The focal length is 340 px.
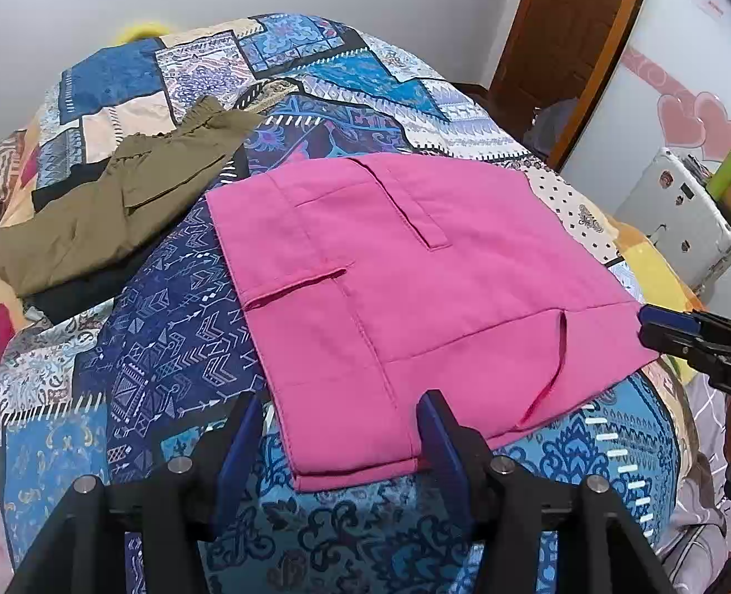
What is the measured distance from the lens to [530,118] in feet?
5.924

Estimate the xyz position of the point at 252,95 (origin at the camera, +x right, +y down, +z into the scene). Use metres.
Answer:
(-0.152, -0.286, 0.400)

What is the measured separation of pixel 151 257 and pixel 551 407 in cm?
30.5

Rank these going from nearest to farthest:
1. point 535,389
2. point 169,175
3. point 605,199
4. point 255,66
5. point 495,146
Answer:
point 535,389, point 169,175, point 495,146, point 255,66, point 605,199

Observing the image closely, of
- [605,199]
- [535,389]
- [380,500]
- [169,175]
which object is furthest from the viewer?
[605,199]

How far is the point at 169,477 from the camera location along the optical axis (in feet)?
0.206

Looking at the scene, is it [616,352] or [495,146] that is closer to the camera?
[616,352]

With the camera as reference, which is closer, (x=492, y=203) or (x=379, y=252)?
(x=379, y=252)

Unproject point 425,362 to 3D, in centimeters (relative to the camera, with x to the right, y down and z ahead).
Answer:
(2.4, 2.6, 13.1)

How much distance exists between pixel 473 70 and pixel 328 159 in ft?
7.999

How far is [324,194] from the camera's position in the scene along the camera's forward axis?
19.0 cm

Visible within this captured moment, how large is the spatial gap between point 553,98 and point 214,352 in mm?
2346

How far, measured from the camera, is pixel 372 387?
0.410 ft

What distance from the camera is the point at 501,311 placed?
0.489 feet

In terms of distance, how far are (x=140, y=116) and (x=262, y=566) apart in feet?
2.054

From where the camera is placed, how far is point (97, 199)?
28.6 centimetres

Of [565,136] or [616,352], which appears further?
[565,136]

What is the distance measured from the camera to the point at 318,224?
176 mm

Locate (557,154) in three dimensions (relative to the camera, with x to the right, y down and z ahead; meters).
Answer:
(0.864, -0.640, 1.251)

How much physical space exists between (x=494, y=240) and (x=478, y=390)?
94 millimetres

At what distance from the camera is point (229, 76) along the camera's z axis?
1.666ft

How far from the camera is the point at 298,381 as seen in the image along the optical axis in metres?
0.126

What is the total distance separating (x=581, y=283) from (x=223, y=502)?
21.0 cm
